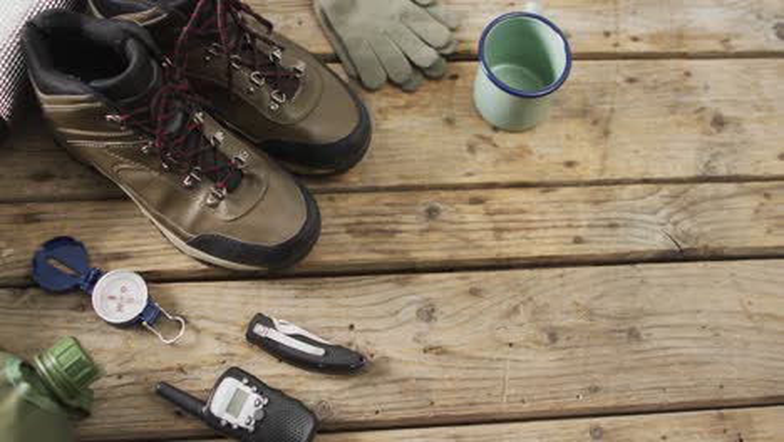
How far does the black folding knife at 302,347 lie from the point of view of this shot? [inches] about 38.9 inches
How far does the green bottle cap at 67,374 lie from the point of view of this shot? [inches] about 35.2 inches
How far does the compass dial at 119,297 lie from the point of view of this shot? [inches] about 39.5 inches
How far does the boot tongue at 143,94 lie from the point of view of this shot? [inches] about 36.4 inches
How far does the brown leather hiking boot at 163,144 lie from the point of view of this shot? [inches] about 37.8 inches
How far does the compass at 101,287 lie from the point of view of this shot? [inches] about 39.4 inches
